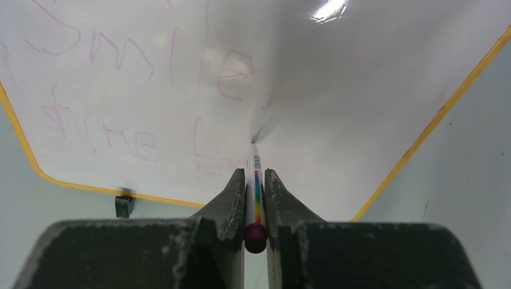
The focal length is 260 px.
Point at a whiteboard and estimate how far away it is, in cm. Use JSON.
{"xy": [141, 79], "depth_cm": 19.2}
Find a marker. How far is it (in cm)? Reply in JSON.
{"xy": [256, 232], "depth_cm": 8.7}
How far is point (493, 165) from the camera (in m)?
0.385
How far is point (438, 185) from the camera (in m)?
0.365
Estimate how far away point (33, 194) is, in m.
0.283
